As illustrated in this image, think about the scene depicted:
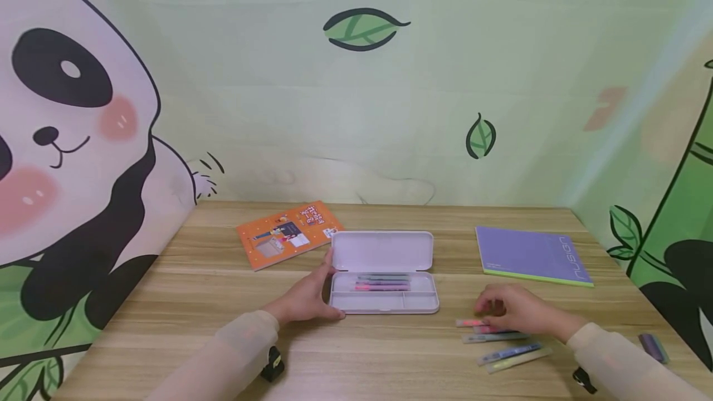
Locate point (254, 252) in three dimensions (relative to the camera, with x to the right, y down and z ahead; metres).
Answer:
(-0.235, 0.127, 0.637)

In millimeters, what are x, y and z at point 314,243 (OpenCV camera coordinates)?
(-107, 107, 654)

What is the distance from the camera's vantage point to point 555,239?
67.7 cm

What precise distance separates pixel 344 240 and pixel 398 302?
16.7cm

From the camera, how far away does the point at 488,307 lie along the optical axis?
0.516m

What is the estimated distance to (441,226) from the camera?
0.720 m

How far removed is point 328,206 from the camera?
77.8 cm

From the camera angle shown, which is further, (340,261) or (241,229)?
(241,229)

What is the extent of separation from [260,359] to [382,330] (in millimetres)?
209

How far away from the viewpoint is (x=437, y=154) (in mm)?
661

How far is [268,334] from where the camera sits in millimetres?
402

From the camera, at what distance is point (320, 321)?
51.3cm

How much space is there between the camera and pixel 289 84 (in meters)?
0.569

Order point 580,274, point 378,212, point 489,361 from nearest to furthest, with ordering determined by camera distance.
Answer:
point 489,361 → point 580,274 → point 378,212

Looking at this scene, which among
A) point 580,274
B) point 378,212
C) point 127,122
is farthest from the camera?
point 378,212

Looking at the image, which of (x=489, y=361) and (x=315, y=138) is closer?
(x=489, y=361)

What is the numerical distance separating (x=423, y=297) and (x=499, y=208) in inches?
15.28

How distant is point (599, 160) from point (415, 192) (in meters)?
0.415

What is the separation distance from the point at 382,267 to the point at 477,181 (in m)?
0.342

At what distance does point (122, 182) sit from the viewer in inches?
21.41

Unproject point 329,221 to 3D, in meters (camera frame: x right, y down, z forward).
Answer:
(-0.079, 0.057, 0.716)

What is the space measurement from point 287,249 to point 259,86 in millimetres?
381

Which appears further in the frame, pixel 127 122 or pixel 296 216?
pixel 296 216
